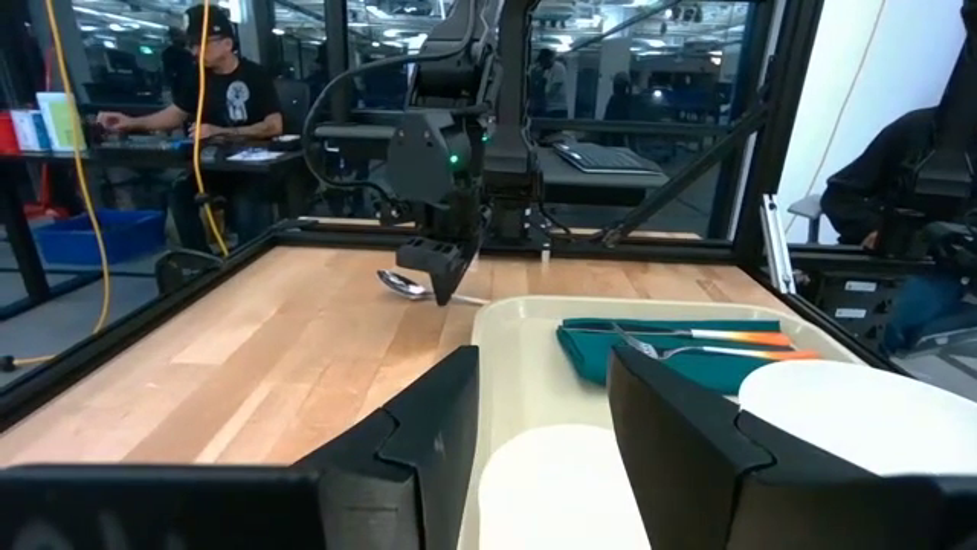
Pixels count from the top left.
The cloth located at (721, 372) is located 0.400 m from the end effector's fingertips.
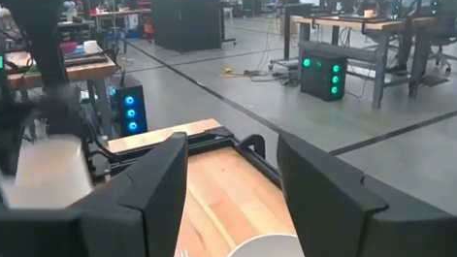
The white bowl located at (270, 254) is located 0.390 m from the end effector's fingertips.
